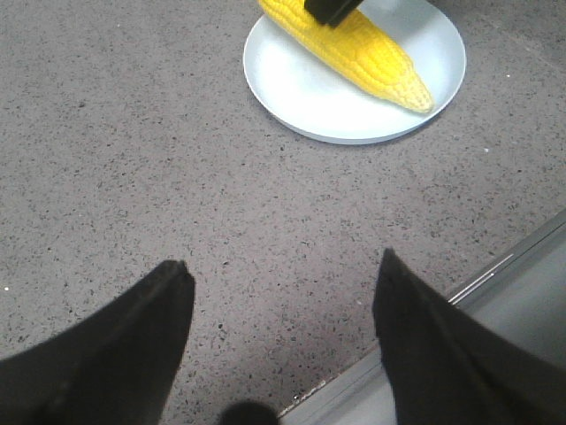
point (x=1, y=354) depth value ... 27.3 centimetres
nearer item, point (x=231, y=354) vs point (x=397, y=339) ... Point (x=397, y=339)
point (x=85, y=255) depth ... 30.6 centimetres
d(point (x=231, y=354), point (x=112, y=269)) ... 10.3 centimetres
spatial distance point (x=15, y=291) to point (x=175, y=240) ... 11.0 centimetres
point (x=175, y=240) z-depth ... 30.8 centimetres
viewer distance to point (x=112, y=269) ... 29.9 centimetres
